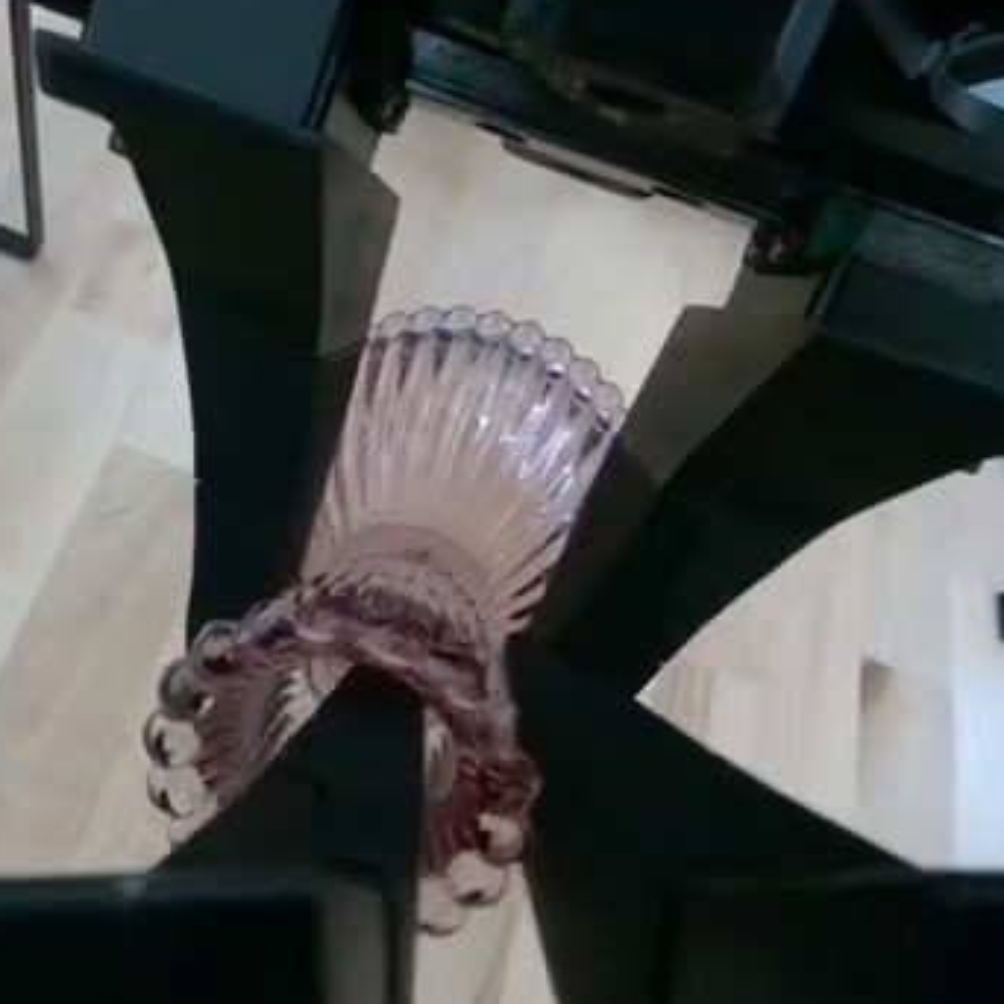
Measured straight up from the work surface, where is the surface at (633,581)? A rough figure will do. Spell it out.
twenty-four centimetres
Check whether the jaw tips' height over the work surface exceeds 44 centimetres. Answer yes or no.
no
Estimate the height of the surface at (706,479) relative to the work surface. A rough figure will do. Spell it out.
twenty-six centimetres
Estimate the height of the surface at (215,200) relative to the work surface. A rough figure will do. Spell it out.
twenty-six centimetres
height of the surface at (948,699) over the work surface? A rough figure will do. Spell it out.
zero centimetres
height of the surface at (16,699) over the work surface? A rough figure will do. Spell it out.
zero centimetres
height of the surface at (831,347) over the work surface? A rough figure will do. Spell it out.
twenty-eight centimetres
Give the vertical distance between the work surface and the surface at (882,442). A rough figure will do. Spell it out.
twenty-seven centimetres
